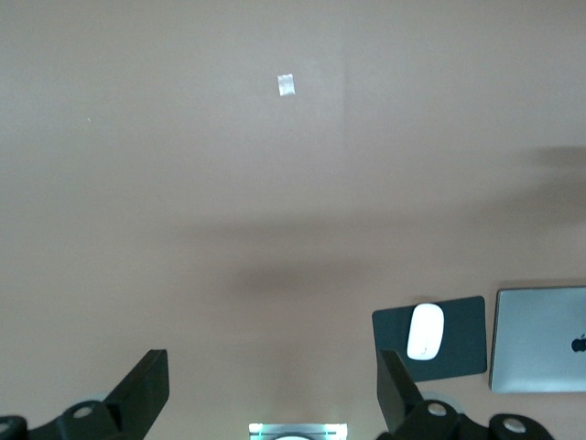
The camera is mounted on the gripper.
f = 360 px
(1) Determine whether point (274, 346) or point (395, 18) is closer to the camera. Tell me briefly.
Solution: Closer: point (395, 18)
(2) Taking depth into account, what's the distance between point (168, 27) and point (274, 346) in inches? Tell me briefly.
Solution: ~22.5 inches
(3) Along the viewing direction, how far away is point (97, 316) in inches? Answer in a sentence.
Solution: Point (97, 316) sits about 26.0 inches away.
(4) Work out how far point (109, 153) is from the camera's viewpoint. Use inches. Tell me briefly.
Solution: Roughly 23.2 inches.
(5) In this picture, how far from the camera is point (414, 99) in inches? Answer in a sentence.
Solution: Point (414, 99) sits about 22.3 inches away.
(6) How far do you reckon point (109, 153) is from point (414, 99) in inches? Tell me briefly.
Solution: Roughly 20.0 inches.
